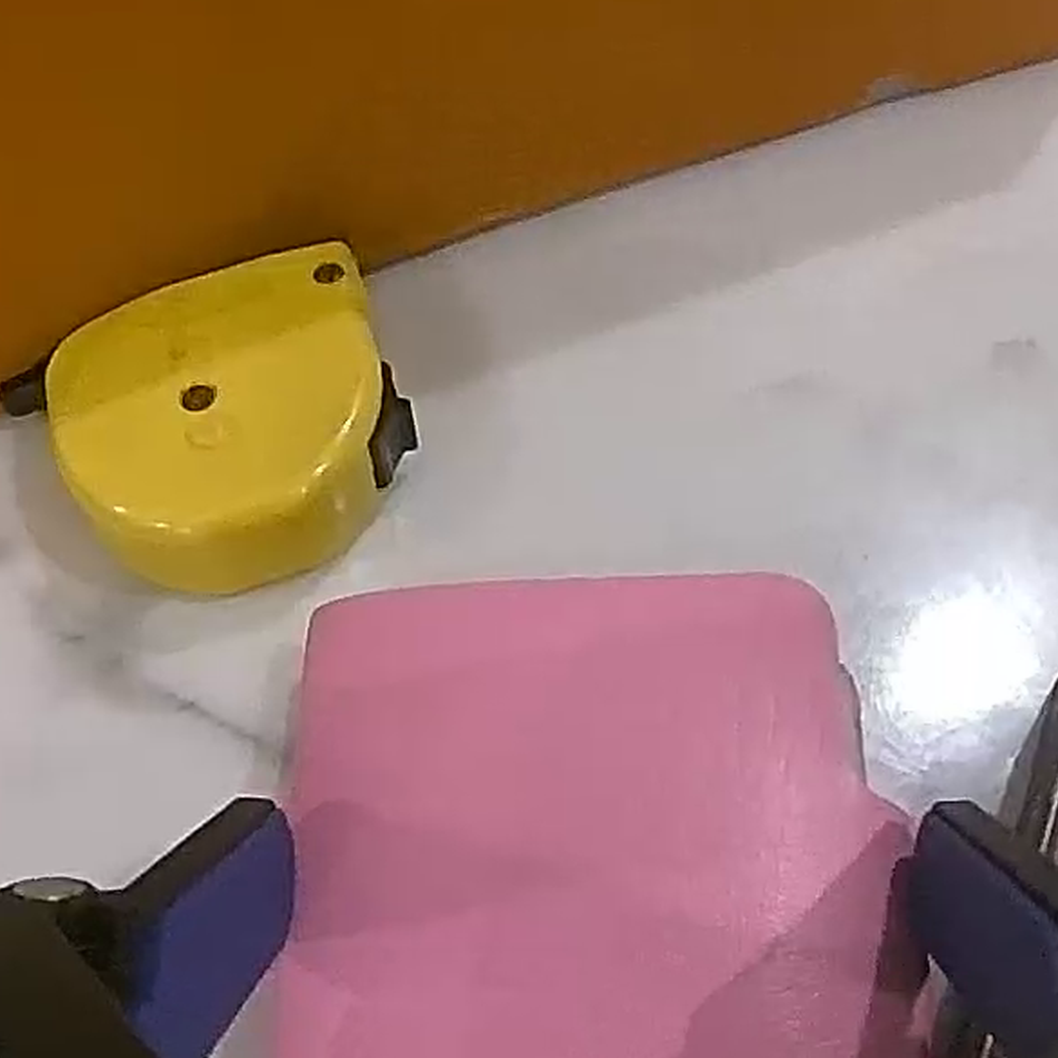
- From the camera's view, to catch the pink wallet @ column 579, row 836 before it topples sideways into the yellow tape measure @ column 216, row 425, put the support on its left or right side?
- Left.
- If a text caption were centered exactly between the pink wallet @ column 579, row 836 and the yellow tape measure @ column 216, row 425, on which side of the caption would the pink wallet @ column 579, row 836 be: right or left?
- Right.
